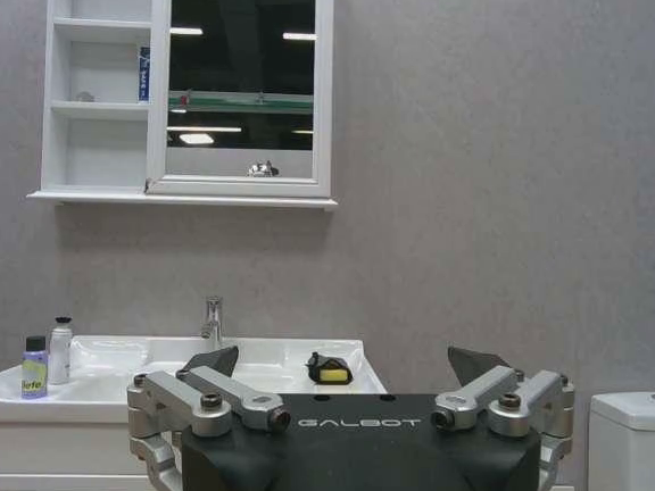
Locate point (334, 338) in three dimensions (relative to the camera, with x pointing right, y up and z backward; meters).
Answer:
(0.021, -0.265, -1.264)

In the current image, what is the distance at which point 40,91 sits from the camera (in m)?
1.23

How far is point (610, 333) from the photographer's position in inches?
50.60

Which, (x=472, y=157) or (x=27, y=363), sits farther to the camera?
(x=472, y=157)

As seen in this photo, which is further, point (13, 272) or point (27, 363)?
point (13, 272)

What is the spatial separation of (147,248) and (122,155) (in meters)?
0.27

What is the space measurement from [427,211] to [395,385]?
50.8 cm

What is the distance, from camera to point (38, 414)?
2.464 ft

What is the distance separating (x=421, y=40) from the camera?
127.9 cm

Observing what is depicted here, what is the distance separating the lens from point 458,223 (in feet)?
4.17

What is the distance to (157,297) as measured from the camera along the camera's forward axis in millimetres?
1240

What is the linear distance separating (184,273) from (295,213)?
35.7 cm

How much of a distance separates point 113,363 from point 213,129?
26.80 inches

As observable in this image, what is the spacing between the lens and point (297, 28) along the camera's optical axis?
1193mm

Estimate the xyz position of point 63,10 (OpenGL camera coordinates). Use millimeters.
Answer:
(-718, 639, -1195)

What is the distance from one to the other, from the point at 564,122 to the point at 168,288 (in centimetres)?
123.4

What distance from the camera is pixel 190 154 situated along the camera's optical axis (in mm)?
1186

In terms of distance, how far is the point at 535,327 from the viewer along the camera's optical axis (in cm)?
127.7

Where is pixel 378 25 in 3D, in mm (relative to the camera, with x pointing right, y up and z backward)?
(145, 630, -1275)

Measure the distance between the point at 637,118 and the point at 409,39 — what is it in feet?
2.31

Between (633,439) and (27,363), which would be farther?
(633,439)
